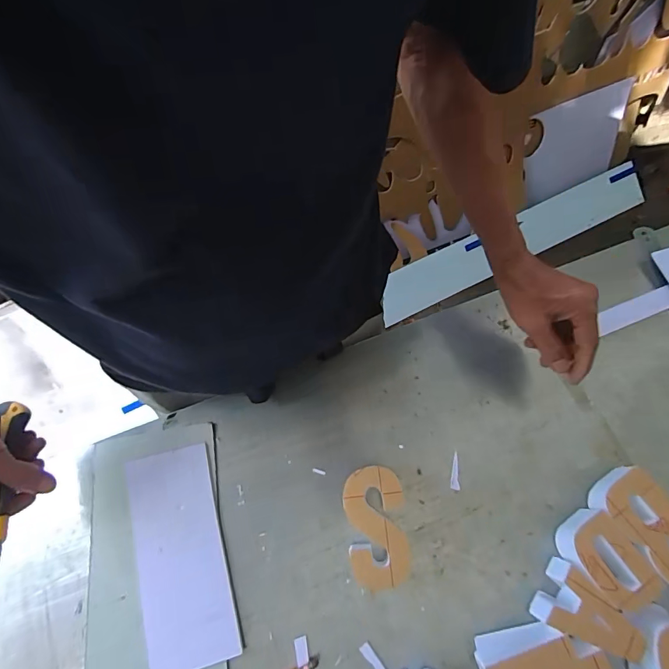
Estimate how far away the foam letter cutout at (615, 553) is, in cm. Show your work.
Opposite edges: (567, 518), (654, 600)
Real size ≈ 12.1 cm
Size in the image = √((654 − 567)² + (600 − 518)²) = 120 px
Focal length ≈ 420 px
Distance from the camera = focal length × real size ÷ size in the image = 420 × 12.1 ÷ 120 = 42.4 cm
